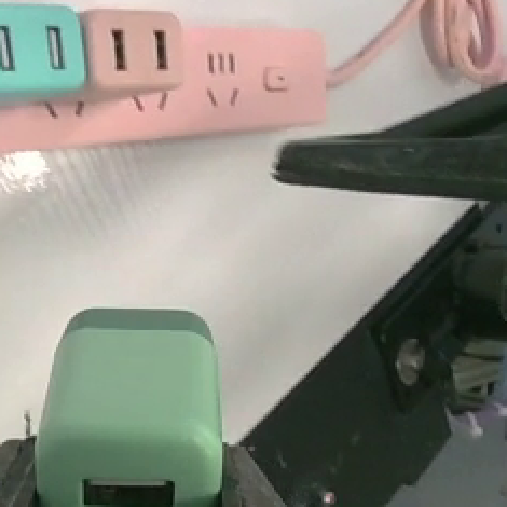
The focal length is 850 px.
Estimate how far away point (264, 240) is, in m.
0.438
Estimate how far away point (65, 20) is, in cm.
25.5
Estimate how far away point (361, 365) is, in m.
0.511
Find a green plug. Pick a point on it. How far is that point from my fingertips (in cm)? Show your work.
Where the fingertips would meet: at (136, 456), depth ~ 15.0 cm
Green plug: at (132, 447), depth ~ 11.4 cm
Forward = object depth - fingertip depth = 11.4 - 15.0 = -3.6 cm
Right of the fingertips ~ 0.1 cm
Down from the fingertips ~ -0.5 cm
Total distance = sqrt(forward**2 + right**2 + down**2) = sqrt((-3.6)**2 + 0.1**2 + (-0.5)**2) = 3.6 cm
